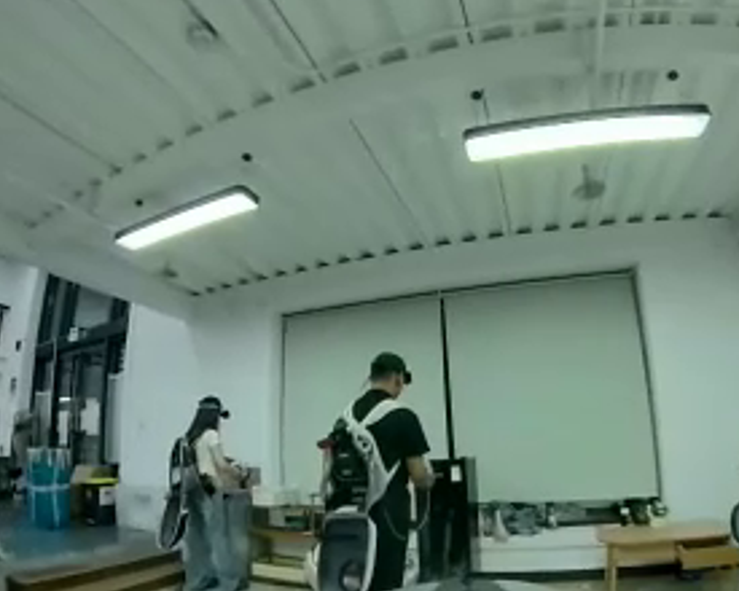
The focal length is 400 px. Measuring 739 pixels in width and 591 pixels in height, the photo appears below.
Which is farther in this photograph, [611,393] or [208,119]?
[611,393]

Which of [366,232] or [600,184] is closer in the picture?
[600,184]

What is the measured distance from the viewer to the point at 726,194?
2615 millimetres

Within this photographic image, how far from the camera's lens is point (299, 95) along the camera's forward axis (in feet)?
7.297

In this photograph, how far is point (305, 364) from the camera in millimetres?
4280

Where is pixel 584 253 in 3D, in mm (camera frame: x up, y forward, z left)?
(433, 3295, -1858)

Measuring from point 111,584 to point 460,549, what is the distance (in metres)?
2.853

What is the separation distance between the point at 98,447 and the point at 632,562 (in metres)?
6.265

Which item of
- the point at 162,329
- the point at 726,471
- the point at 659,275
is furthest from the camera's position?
the point at 162,329

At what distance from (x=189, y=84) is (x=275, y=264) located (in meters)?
2.222

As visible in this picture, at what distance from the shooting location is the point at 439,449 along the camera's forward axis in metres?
3.458

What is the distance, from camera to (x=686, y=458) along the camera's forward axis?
2.432 meters

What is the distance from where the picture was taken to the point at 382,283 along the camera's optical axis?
3978 mm

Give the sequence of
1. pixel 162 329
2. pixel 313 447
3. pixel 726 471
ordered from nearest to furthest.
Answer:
pixel 726 471 → pixel 313 447 → pixel 162 329

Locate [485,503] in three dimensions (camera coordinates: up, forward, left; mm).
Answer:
(-1770, 3046, -949)

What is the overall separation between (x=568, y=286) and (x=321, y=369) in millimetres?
2575

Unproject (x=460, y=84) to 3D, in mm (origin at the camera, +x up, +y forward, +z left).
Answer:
(1051, 1930, -406)

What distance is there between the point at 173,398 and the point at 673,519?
5306 mm

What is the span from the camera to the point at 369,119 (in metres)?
2.416

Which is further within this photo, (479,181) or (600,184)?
(479,181)

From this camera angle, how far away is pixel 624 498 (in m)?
2.657

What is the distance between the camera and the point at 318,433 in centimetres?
397.0

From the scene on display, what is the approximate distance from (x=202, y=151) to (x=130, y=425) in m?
3.832
